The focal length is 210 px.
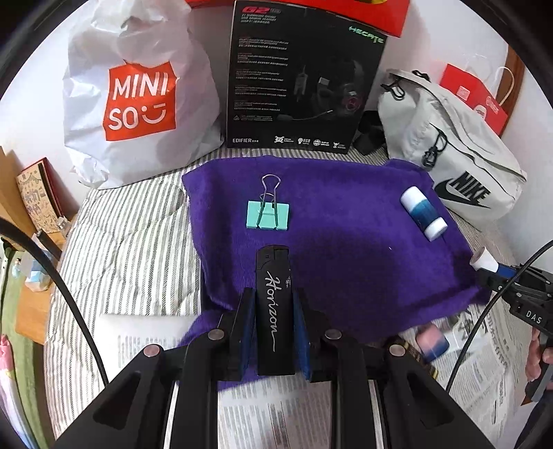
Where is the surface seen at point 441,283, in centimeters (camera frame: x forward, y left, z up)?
(20.1, -21.3, -5.4)

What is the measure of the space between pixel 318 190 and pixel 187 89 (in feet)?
0.64

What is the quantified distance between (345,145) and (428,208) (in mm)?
178

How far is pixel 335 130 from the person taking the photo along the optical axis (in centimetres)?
30.1

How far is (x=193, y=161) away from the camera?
0.28 meters

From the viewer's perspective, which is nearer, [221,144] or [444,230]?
[444,230]

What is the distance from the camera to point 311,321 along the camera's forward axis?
0.281 ft

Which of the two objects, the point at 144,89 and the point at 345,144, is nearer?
the point at 144,89

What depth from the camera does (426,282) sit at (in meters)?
0.20

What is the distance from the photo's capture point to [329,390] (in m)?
0.14

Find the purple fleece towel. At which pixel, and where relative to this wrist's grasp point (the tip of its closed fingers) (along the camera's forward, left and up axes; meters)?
[346,242], offset (0.090, -0.079, 0.032)

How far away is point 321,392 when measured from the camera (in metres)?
0.14

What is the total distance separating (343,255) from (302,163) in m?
0.12

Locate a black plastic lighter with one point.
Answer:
[275, 307]

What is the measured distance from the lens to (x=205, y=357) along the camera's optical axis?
61mm

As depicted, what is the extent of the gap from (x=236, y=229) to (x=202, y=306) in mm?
97

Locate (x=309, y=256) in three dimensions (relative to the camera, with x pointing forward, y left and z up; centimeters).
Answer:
(20.5, -3.6, -1.6)

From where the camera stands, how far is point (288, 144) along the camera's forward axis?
31.7 cm

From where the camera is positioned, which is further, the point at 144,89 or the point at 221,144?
the point at 221,144
